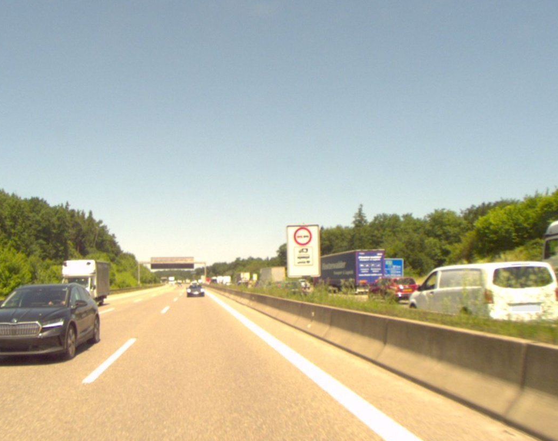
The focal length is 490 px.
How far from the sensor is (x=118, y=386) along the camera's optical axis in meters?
7.32

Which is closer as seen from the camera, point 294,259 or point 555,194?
point 294,259

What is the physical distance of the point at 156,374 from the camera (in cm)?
825

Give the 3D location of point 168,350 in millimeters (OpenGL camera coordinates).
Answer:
(-2761, -3137, -11286)

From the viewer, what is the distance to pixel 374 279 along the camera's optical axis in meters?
44.8

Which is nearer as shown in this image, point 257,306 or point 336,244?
point 336,244

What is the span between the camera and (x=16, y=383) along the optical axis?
744 cm

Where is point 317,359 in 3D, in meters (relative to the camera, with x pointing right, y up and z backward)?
(0.71, -2.88, -10.08)

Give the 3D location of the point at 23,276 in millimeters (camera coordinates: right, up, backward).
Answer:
(-24162, -5009, -42007)

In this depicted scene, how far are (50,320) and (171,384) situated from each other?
3.33 meters

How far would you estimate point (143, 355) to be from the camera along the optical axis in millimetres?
10389

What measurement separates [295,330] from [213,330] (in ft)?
9.67

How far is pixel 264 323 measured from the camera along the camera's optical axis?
61.3ft

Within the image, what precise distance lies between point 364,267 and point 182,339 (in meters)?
32.9

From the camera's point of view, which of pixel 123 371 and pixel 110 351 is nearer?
pixel 123 371

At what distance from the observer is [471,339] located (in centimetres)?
707

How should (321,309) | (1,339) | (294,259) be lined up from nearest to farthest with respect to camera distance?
(1,339) < (321,309) < (294,259)

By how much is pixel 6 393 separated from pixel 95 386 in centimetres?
138

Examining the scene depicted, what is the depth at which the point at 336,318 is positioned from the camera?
1160 cm

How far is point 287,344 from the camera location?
12.5 m

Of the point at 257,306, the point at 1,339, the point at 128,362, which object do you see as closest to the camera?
the point at 1,339

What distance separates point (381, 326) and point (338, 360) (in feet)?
4.99

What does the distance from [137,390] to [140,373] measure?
4.51 feet
